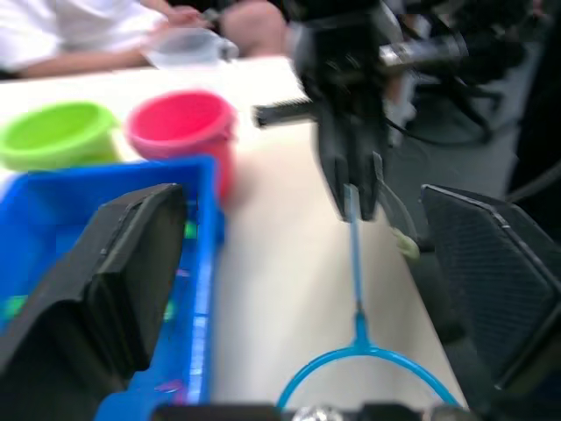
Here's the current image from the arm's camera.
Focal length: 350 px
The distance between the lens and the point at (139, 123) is 35.8 centimeters.
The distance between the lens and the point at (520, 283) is 6.0 centimeters.
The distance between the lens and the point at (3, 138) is 36.1 centimeters.
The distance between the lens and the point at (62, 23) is 87.7 centimeters.
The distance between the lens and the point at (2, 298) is 27.2 centimeters.
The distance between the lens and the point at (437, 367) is 24.7 centimeters.
